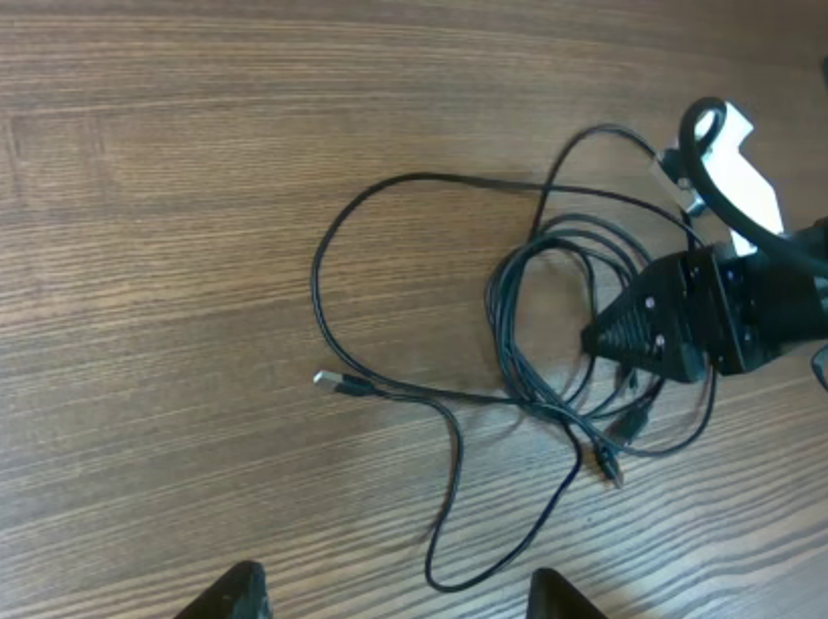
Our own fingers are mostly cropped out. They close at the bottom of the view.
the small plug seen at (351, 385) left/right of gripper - Left
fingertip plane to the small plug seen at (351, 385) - 9.9 in
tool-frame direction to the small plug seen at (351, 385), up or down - Down
